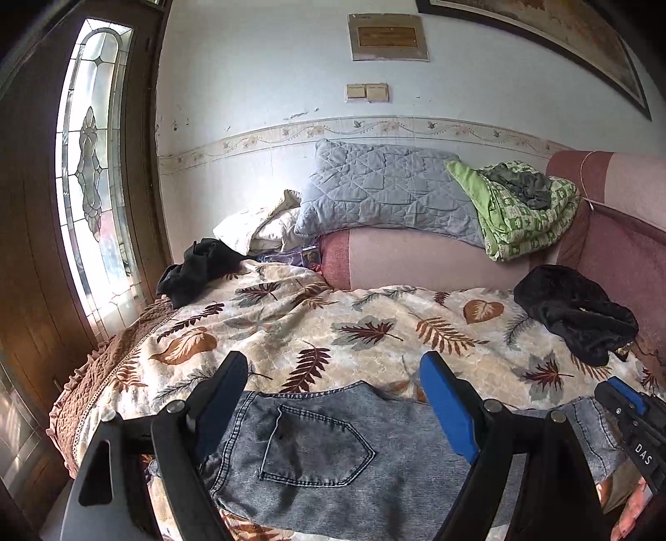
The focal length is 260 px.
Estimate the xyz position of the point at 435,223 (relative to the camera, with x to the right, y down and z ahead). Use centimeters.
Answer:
(31.5, -19.1, 71.7)

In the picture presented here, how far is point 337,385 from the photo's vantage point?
41.0 centimetres

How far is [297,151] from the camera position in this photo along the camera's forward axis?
0.965m

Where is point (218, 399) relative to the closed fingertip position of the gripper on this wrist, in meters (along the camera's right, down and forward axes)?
(-0.043, 0.008, -0.048)

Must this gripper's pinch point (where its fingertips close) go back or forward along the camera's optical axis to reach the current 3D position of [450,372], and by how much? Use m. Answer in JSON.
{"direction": "back", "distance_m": 0.035}

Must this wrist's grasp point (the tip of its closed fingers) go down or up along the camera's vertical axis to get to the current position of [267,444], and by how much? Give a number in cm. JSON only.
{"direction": "down", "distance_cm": 14.8}

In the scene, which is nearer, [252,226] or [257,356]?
[257,356]

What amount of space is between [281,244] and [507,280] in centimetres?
76.5

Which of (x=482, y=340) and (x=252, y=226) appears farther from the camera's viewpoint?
(x=252, y=226)

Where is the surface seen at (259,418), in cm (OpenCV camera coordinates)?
(-9.5, 17.0, 29.1)

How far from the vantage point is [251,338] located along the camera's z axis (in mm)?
493

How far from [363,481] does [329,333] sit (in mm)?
356

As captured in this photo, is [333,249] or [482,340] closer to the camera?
[482,340]

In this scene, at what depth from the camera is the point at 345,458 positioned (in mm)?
260

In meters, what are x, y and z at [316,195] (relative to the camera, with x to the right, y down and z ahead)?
(-0.049, -0.286, 0.770)

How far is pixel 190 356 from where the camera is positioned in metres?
0.454

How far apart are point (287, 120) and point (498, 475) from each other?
1182 millimetres

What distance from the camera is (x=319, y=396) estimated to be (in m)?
0.372

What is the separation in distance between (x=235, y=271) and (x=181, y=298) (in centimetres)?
22.7

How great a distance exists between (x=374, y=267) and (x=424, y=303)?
0.663ft

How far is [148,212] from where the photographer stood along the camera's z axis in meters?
0.989

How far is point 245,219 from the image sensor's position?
0.849 m

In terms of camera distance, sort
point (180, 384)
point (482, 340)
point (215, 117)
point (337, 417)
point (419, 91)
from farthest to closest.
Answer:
1. point (215, 117)
2. point (419, 91)
3. point (482, 340)
4. point (180, 384)
5. point (337, 417)

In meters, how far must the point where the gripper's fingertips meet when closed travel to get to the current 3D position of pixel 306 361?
0.360

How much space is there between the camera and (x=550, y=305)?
0.466m

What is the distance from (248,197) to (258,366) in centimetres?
87.9

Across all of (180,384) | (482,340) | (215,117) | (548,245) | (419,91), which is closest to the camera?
(180,384)
